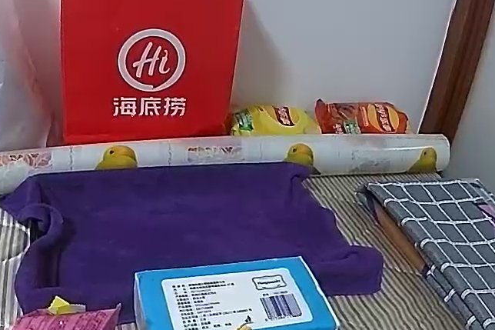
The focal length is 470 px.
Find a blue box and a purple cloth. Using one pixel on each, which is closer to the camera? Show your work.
Blue box: at (198, 305), depth ~ 37.3 cm
Purple cloth: at (100, 228), depth ~ 52.6 cm
Depths: 37.3 < 52.6
Answer: blue box
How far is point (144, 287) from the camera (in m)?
0.384
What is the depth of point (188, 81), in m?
0.598
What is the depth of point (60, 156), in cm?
55.1
